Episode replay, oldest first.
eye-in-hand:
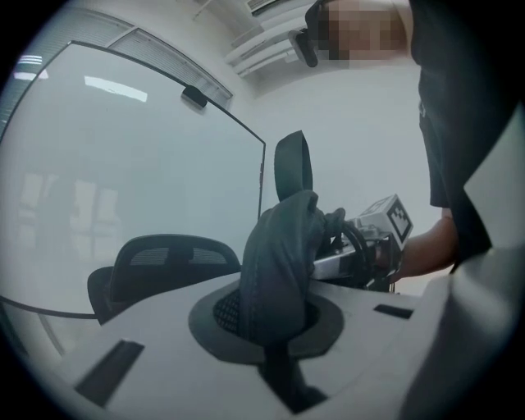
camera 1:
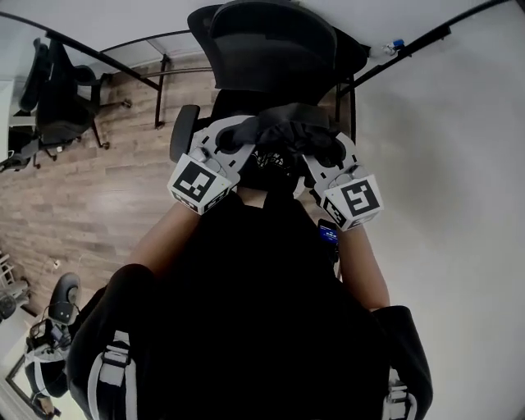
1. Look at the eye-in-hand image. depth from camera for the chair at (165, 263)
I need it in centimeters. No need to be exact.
25 centimeters
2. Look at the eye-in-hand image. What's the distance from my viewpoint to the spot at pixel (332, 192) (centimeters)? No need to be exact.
64 centimeters
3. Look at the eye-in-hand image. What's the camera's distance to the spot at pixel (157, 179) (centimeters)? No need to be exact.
32 centimeters
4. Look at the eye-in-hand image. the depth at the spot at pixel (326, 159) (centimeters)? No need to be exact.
68 centimeters
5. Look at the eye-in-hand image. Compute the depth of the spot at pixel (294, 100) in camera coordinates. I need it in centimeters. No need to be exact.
88 centimeters
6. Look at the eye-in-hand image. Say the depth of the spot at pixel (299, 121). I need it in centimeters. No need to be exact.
82 centimeters
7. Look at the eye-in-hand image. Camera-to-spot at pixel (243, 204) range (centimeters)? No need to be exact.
63 centimeters
